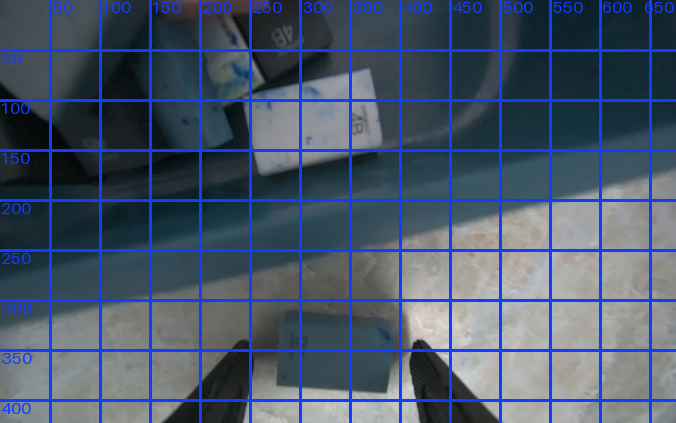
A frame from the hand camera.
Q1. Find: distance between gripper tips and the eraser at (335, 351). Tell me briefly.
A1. From the end effector fingertips to the eraser at (335, 351) it is 0.005 meters.

